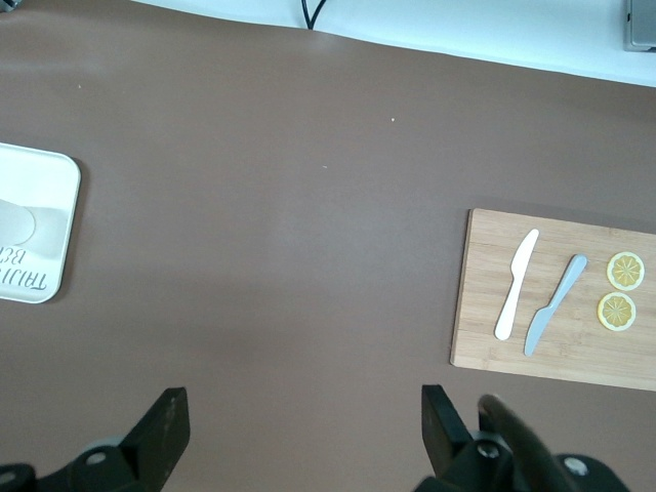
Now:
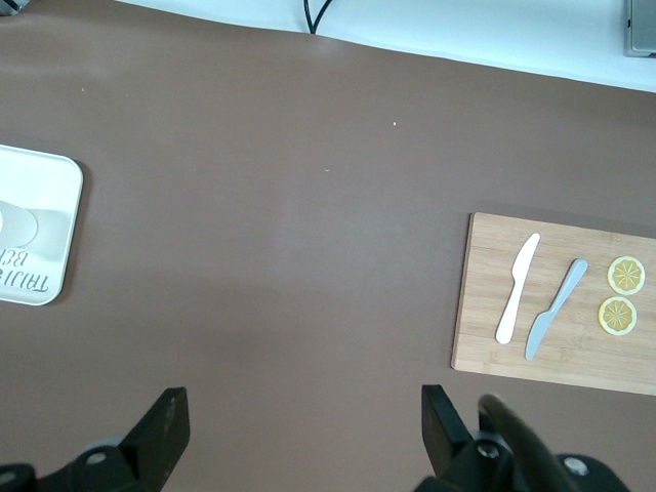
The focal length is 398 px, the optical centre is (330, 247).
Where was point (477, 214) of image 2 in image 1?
[476, 210]
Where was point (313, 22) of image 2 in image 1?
[310, 17]
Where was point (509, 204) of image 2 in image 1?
[508, 200]
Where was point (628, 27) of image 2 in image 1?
[628, 21]
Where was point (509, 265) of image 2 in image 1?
[509, 261]
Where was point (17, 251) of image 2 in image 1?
[15, 249]
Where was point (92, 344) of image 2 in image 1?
[91, 342]
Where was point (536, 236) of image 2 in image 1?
[535, 232]
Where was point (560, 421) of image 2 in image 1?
[559, 417]
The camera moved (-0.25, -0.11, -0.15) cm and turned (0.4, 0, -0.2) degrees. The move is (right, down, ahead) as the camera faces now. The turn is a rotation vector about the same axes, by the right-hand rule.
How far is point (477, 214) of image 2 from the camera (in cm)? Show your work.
In image 1: (476, 210)
Lens distortion: small
Without the rotation = (476, 210) rotated by (-0.4, 0, 0.2) degrees = (476, 213)
Shift in x = 476 - 477 = -1 px, too small to triangulate
Depth ≈ 59.5 cm
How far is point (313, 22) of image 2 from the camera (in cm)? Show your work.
In image 1: (310, 17)
Lens distortion: small
Without the rotation = (310, 17) rotated by (-0.4, 0, 0.2) degrees = (311, 21)
Shift in x = 311 - 313 = -2 px, too small to triangulate
Depth ≈ 60.7 cm
